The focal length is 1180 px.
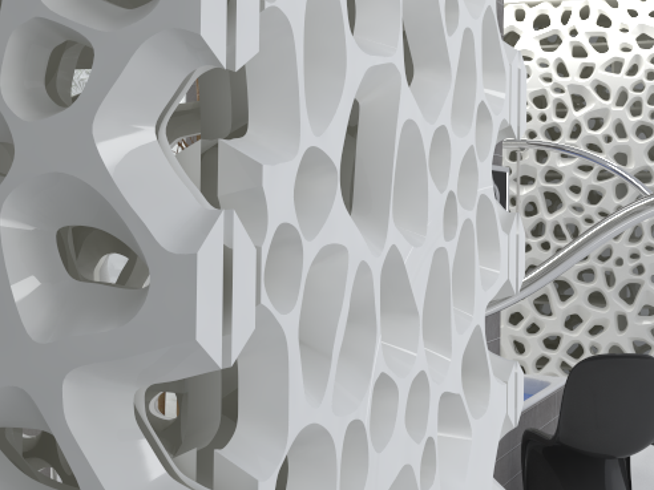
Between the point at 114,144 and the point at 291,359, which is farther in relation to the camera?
the point at 291,359

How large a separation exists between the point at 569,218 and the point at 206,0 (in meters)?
7.89

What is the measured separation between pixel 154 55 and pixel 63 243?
0.89 ft

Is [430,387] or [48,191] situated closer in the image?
[48,191]

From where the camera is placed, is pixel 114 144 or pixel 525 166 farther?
pixel 525 166

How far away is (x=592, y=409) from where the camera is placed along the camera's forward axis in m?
4.88

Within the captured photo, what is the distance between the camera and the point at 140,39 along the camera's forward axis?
1.06m

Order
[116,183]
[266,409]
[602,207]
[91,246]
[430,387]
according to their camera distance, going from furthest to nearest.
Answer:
[602,207] > [91,246] > [430,387] > [266,409] > [116,183]

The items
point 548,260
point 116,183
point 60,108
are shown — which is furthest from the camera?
point 548,260

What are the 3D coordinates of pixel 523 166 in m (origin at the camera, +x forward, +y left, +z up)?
(8.83, -1.45, 0.59)

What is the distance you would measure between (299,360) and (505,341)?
25.5 feet

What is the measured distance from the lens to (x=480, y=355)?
1.96 metres

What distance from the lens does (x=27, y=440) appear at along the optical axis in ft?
8.39

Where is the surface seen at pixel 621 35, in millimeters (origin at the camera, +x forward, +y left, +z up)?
(8537, -2108, 1510)

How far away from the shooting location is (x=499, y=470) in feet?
17.3

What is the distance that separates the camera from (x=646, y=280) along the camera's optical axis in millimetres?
8508

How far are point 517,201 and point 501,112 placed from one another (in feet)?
18.5

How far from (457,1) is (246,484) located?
2.93 ft

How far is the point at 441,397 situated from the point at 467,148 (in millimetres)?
385

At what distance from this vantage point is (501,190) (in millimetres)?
5081

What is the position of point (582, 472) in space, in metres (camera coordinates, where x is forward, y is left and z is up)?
(5.25, -1.11, -0.98)

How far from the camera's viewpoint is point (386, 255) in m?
1.50

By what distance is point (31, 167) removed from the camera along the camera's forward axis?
3.65ft
